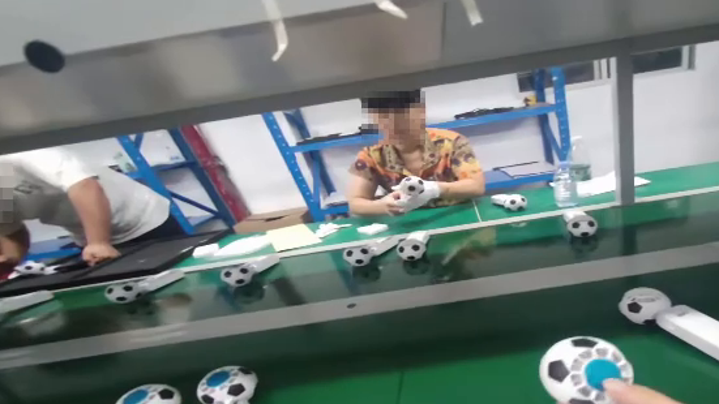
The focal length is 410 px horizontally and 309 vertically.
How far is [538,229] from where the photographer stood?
133.8 cm

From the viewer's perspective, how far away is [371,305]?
0.740 meters

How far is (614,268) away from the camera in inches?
24.87

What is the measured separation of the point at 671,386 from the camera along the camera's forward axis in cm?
34.4
